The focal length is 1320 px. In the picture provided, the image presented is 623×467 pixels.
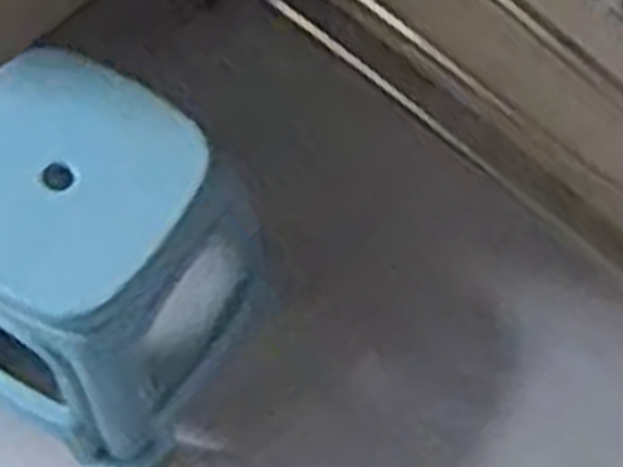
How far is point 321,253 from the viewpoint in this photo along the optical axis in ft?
5.11

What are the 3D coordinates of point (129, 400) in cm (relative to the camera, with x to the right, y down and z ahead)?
(-18.1, 16.6, 131.0)

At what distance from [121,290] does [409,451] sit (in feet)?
1.41

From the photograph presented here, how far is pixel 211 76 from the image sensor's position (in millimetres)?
1594

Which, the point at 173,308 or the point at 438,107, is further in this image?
the point at 438,107

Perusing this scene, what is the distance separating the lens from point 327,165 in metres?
1.57

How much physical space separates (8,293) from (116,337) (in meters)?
0.11

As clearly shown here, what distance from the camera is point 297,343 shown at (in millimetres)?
1528

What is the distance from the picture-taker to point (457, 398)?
4.862 ft

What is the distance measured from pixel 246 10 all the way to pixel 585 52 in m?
0.41

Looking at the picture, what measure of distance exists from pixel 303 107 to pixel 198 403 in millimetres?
376

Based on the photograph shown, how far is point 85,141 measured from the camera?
1.25 metres

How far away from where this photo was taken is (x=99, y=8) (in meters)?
1.58

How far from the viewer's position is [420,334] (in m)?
1.52

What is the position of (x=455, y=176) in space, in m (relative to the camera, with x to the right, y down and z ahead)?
(0.167, -0.066, 1.535)

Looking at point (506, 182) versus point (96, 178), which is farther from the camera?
point (506, 182)

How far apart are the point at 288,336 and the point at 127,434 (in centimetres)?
26.5

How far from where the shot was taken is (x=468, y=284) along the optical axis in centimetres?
152.0

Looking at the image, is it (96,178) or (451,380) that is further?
(451,380)

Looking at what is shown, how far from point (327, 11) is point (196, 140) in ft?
1.25

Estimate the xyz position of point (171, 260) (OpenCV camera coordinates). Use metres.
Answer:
(-0.130, 0.026, 1.224)
